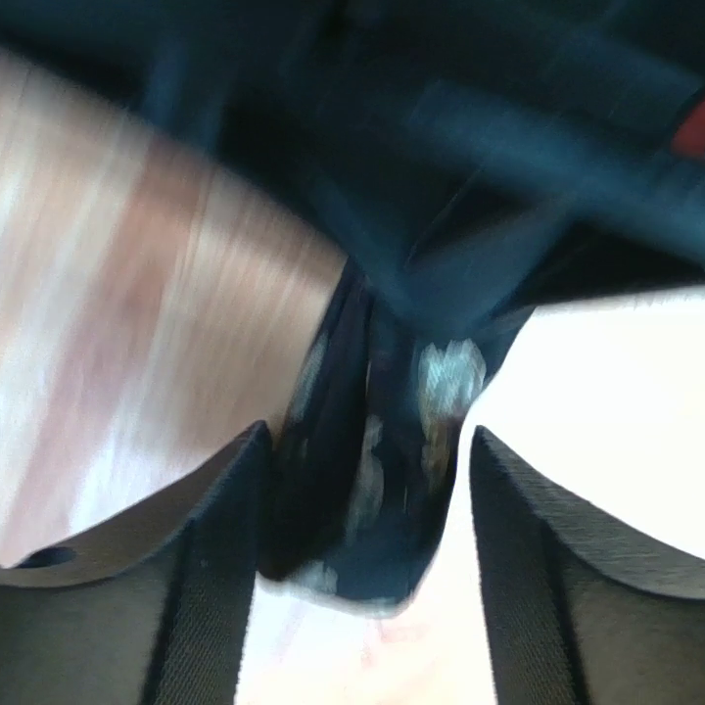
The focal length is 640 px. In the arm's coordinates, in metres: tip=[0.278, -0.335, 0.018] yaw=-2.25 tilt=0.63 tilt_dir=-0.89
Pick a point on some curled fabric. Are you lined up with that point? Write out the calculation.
Curled fabric: pixel (391, 385)
Where the gripper would land, going straight down: (369, 439)
Offset right in the picture ≈ 0.004 m
Offset up in the picture ≈ 0.016 m
Picture right, in the arm's axes = (cos(yaw), sin(yaw)) = (cos(-2.25), sin(-2.25)) = (-0.628, -0.778)
Picture up, in the arm's axes = (-sin(yaw), cos(yaw)) = (0.778, -0.628)
Move = offset right * picture right + offset up * picture up = 0.004 * (-0.628, -0.778) + 0.016 * (0.778, -0.628) = (0.010, -0.013) m
New position = tip + move = (0.278, -0.335) + (0.010, -0.013) = (0.288, -0.348) m
Length of the move = sqrt(0.010^2 + (-0.013)^2) = 0.016 m
Lined up (within 0.02 m)? 0.016 < 0.02, so yes
